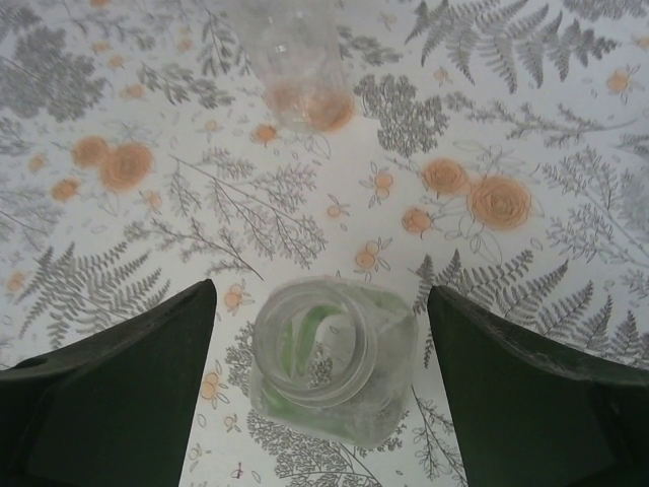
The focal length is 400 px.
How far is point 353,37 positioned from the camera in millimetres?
340

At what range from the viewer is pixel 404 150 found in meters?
0.294

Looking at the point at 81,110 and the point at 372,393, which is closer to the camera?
the point at 372,393

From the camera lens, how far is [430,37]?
327mm

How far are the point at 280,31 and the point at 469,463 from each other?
0.360m

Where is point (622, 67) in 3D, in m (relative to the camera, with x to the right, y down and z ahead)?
(0.217, -0.128, 0.290)

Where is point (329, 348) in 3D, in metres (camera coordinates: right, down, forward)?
(0.002, 0.068, 0.253)

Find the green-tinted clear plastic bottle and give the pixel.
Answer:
(330, 370)

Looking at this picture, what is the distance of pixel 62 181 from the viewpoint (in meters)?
0.334

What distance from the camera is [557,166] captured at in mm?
272

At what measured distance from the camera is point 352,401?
0.757 feet

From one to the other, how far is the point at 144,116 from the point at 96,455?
0.330m

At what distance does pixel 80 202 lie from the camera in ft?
1.061

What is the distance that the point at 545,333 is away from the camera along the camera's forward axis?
0.778 feet

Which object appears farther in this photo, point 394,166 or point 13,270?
point 13,270

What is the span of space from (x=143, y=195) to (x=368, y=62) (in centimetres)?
21.2

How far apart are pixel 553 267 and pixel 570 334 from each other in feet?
0.137

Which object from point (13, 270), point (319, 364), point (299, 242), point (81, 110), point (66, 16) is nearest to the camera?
point (319, 364)
